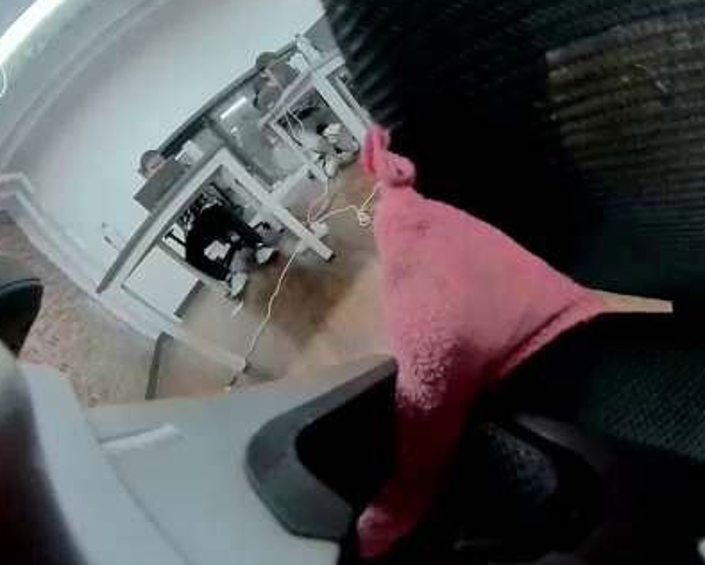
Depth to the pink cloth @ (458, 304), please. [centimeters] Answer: Roughly 8.9 centimeters from the viewpoint.
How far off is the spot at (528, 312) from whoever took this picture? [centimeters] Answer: Maybe 8.6 centimeters.
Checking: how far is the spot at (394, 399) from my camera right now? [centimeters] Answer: I'd estimate 9.2 centimeters.
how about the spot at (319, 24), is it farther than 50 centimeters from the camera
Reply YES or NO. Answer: YES
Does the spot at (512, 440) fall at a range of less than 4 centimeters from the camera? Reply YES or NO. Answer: NO
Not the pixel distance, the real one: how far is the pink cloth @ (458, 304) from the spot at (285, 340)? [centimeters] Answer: Looks like 121.4 centimeters.
